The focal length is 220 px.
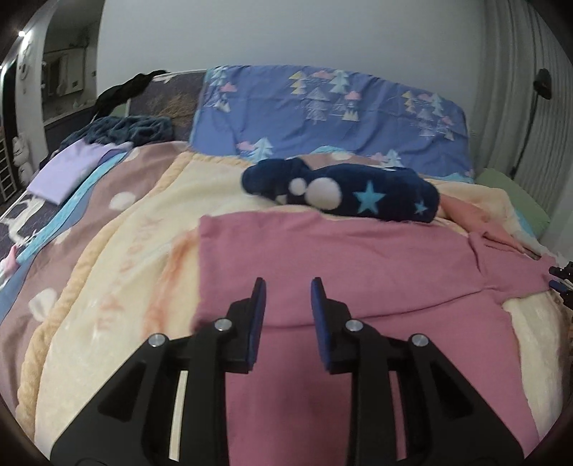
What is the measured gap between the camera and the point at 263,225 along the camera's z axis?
1.036 ft

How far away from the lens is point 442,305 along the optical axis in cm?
21.6

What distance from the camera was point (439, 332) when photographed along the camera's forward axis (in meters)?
0.187

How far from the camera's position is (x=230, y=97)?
89.9cm

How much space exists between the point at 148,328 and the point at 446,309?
347 mm

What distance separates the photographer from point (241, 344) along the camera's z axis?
0.224 ft

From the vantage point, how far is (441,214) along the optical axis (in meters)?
0.453

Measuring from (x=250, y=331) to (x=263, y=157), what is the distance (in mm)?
855

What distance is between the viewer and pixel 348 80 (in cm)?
86.0

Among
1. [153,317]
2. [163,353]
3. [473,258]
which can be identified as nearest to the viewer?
[163,353]

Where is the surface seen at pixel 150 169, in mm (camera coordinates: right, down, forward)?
(-380, -163, 520)

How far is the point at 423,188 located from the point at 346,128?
700 millimetres

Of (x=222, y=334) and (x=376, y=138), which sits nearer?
(x=222, y=334)

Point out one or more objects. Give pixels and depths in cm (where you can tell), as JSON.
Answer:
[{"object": "cream blanket", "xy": [136, 251], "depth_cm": 27.1}, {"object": "blue tree-print pillow", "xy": [332, 107], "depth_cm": 89.0}, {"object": "navy star-patterned roll", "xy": [340, 189], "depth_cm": 35.3}, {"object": "green pillow", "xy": [516, 200]}]

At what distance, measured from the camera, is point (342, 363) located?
2.42 inches

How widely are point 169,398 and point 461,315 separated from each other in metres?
0.315

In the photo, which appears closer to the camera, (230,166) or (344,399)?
(344,399)

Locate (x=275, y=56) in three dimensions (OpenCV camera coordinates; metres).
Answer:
(-0.053, -0.907, 0.911)
